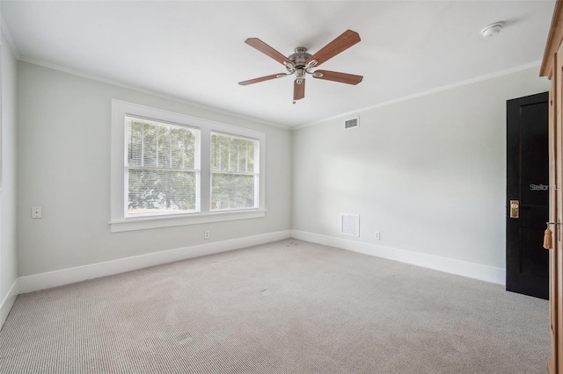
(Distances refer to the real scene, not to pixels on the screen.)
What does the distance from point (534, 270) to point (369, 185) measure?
2.26 m

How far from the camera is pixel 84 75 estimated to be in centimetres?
307

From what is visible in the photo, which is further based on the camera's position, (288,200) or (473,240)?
(288,200)

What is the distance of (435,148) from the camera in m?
3.55

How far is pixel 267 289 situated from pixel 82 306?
183cm

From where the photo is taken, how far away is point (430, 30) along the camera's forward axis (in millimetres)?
2188

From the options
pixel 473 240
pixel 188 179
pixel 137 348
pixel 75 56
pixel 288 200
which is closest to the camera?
pixel 137 348

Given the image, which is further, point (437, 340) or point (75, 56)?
point (75, 56)

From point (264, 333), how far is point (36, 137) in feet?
10.7

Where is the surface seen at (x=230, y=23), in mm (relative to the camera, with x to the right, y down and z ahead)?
(-438, -1421, 2133)

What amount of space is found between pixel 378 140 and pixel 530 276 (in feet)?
8.38

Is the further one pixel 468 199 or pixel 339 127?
pixel 339 127

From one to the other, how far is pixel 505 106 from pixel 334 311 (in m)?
3.15

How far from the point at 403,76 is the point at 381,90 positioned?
472 millimetres

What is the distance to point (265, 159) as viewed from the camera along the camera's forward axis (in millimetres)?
5199

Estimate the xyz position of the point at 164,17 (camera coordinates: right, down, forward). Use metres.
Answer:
(-0.99, -1.42, 2.07)

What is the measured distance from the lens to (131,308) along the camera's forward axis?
7.77 feet

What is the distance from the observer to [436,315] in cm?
227

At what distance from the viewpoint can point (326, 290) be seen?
2822 millimetres

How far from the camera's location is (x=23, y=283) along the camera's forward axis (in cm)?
269

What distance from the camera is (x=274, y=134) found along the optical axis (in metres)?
5.40

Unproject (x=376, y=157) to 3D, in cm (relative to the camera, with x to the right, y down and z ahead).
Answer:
(162, -51, 423)

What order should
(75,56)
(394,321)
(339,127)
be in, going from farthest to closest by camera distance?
(339,127), (75,56), (394,321)
